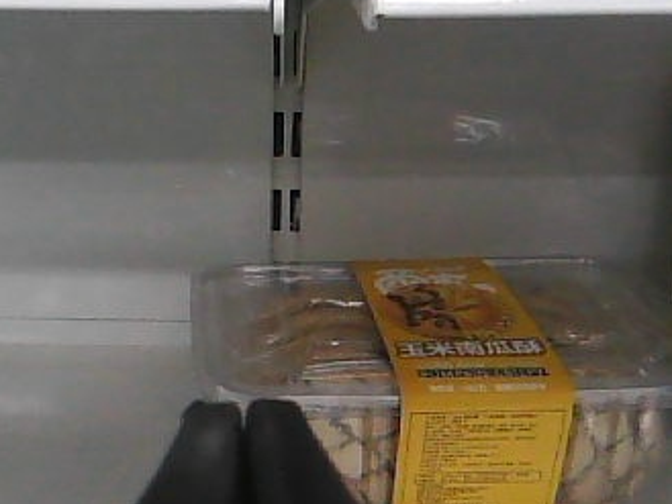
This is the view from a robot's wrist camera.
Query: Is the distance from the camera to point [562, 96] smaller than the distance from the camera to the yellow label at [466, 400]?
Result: nope
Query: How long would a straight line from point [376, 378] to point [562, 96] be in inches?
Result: 9.6
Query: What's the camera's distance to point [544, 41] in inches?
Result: 23.1
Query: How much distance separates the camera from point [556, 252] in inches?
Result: 25.0
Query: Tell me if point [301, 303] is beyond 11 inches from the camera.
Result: yep
